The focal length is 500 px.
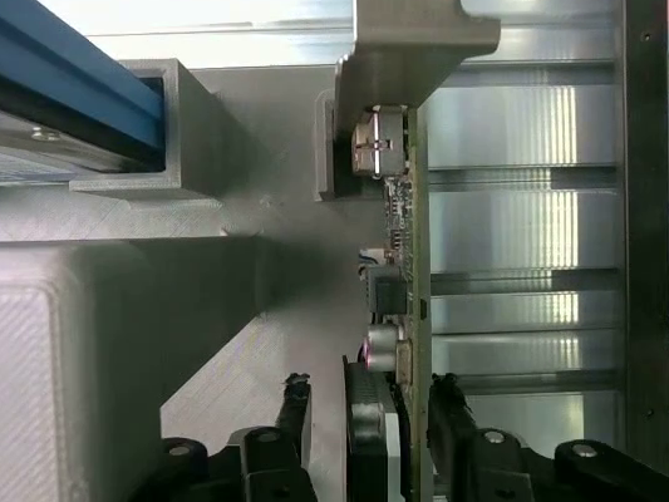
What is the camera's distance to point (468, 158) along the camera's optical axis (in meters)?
0.19

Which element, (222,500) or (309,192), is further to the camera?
(309,192)

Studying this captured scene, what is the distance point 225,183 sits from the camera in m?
0.18

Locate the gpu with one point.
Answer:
[409,254]

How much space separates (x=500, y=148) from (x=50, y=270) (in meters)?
0.17

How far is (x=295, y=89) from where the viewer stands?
0.18 metres

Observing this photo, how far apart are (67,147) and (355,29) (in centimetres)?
8.2

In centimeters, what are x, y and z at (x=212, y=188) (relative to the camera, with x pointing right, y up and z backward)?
(-4.2, 2.2, -17.3)

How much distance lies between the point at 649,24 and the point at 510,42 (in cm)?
4.6

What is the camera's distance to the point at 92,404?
1.84 inches

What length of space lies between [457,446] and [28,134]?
0.11 meters

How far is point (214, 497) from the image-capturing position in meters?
0.09

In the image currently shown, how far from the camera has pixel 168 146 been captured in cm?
14.6

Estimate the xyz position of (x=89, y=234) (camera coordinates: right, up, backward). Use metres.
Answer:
(-0.091, 0.006, -0.186)

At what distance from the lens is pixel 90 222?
185 mm

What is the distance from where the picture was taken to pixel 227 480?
9.1 cm

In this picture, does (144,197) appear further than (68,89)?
Yes
